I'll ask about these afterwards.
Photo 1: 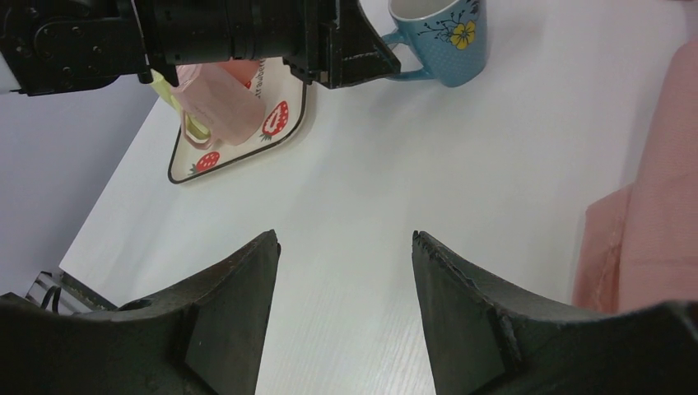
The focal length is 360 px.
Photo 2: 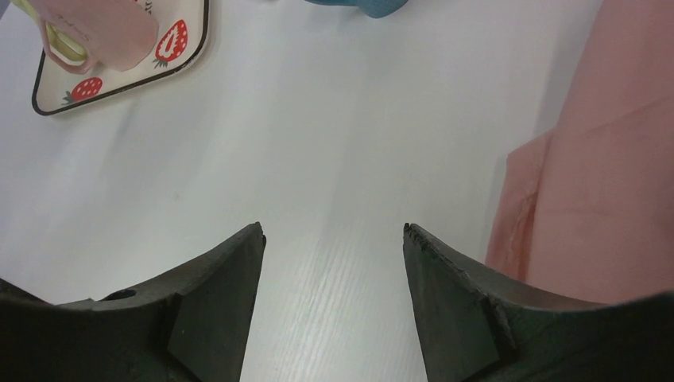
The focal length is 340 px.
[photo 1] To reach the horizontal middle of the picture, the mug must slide right.
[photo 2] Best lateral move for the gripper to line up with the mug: left.
